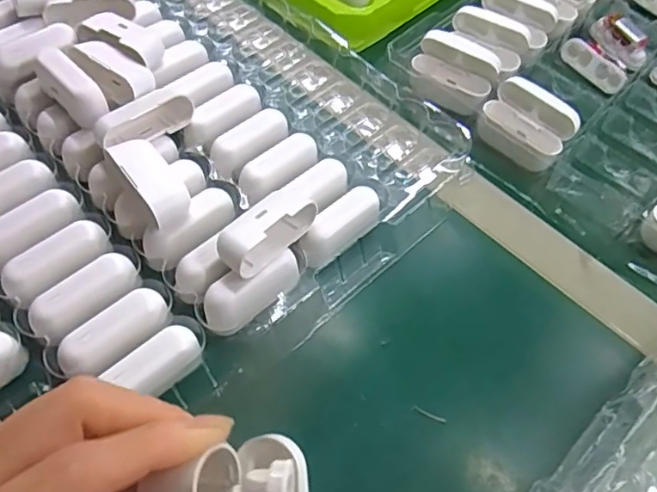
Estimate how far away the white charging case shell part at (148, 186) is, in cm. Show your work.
Endpoints: (124, 141), (180, 222)
Physical size ~ 6.0 cm
Apparent size = sqrt((180 - 124)**2 + (222 - 141)**2) = 98 px
Focal length ~ 570 px
Depth = focal length * physical size / apparent size = 570 * 6.0 / 98 = 34.9 cm
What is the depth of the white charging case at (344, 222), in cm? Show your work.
Endpoints: (303, 255), (378, 196)
Physical size ~ 6.1 cm
Apparent size = sqrt((378 - 303)**2 + (255 - 196)**2) = 95 px
Depth = focal length * physical size / apparent size = 570 * 6.1 / 95 = 36.6 cm
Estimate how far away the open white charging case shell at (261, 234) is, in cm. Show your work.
Endpoints: (227, 266), (309, 197)
Physical size ~ 6.3 cm
Apparent size = sqrt((309 - 227)**2 + (266 - 197)**2) = 107 px
Depth = focal length * physical size / apparent size = 570 * 6.3 / 107 = 33.6 cm
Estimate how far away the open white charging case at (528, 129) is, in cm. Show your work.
Endpoints: (486, 102), (561, 152)
Physical size ~ 6.8 cm
Apparent size = sqrt((561 - 486)**2 + (152 - 102)**2) = 90 px
Depth = focal length * physical size / apparent size = 570 * 6.8 / 90 = 43.1 cm
